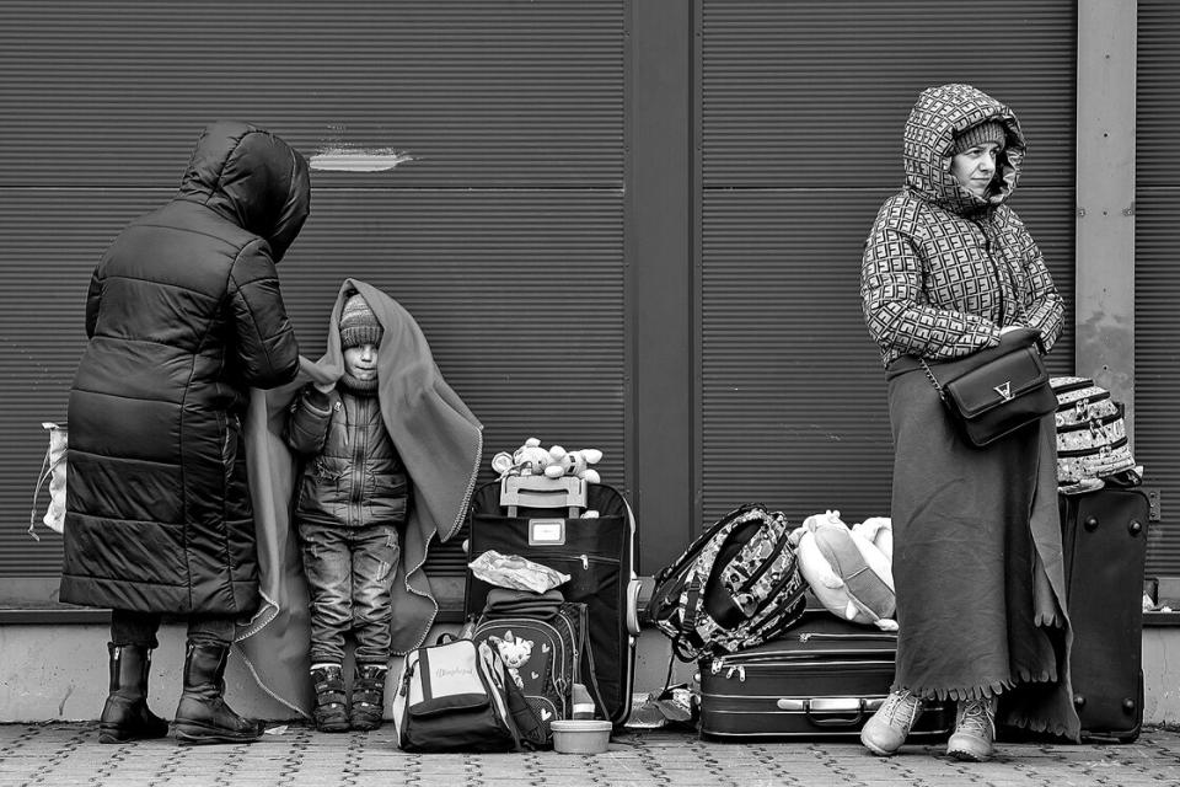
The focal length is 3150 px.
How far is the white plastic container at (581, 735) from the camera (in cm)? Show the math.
Edge pixels: (551, 737), (610, 737)
Physical span ≈ 18.6 cm
Span in pixels = 610 - 551 = 59 px
Distance from the camera = focal length · physical span / span in pixels = 3150 · 18.6 / 59 = 993.1 cm
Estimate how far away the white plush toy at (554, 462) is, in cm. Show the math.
Edge pixels: (493, 456), (600, 462)
Physical span ≈ 38.5 cm
Span in pixels = √((600 - 493)² + (462 - 456)²) = 107 px
Distance from the camera = focal length · physical span / span in pixels = 3150 · 38.5 / 107 = 1133.4 cm
